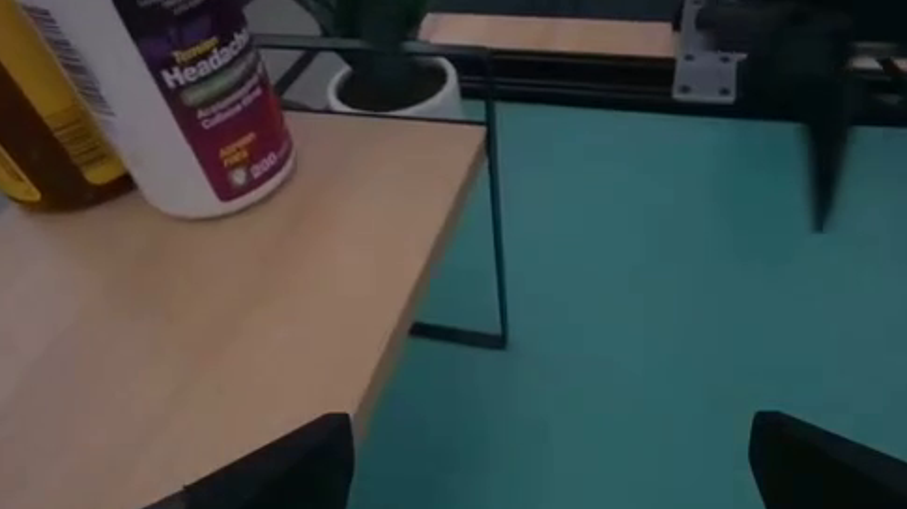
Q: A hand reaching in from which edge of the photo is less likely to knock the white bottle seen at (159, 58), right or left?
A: right
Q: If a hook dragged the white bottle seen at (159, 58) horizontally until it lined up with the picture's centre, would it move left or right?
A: right
